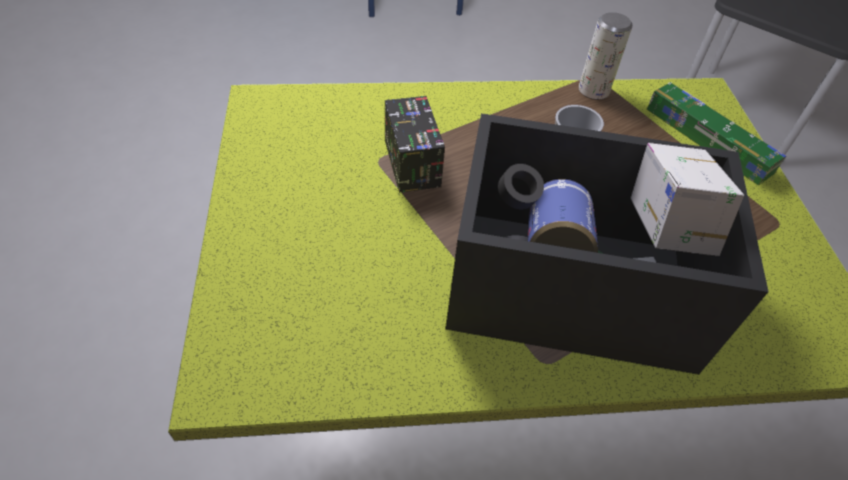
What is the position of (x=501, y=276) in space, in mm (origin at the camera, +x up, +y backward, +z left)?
(-38, -641, -81)

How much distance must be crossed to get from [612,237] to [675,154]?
17.9 centimetres

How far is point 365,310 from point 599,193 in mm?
329

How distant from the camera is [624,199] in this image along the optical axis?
0.782 m

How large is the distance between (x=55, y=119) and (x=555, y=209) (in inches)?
81.62

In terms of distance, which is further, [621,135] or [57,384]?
[57,384]

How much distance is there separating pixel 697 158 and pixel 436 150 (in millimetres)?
324

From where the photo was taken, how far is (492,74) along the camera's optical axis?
7.920ft

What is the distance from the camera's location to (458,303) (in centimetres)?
69.3

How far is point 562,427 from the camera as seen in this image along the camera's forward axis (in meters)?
1.510

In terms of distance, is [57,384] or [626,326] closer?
[626,326]

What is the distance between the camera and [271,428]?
66.4 centimetres

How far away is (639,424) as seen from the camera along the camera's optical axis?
1524 millimetres

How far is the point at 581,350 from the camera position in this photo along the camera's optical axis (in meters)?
0.722

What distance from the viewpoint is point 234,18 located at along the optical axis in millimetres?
2580

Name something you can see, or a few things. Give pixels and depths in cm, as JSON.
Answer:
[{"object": "box", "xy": [413, 143], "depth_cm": 83.1}]

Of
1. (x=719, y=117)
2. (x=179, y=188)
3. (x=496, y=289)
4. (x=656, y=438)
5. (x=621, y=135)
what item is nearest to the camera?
(x=496, y=289)

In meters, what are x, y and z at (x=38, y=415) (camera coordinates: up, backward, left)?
(-0.418, -1.470, 0.919)
